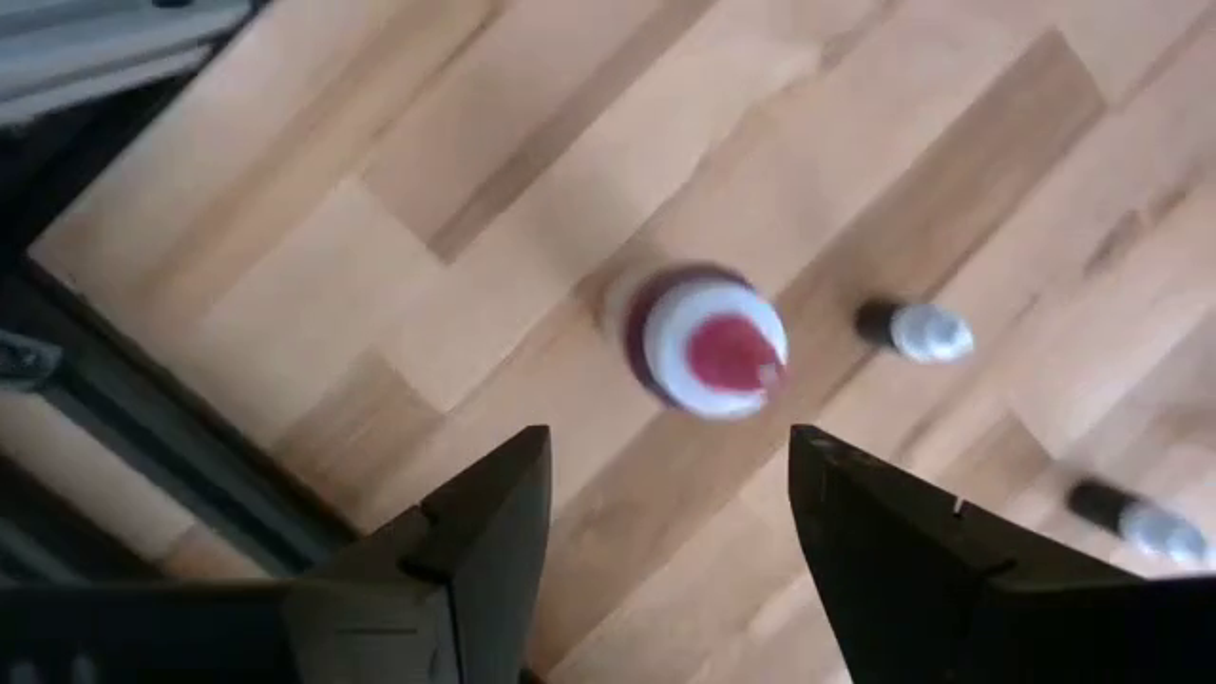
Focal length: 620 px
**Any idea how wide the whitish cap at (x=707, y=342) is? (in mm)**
Measured across, the whitish cap at (x=707, y=342) comes to 29 millimeters.

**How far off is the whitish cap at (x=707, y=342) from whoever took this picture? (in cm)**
Relative to the camera, the whitish cap at (x=707, y=342) sits at a depth of 12.1 centimeters.

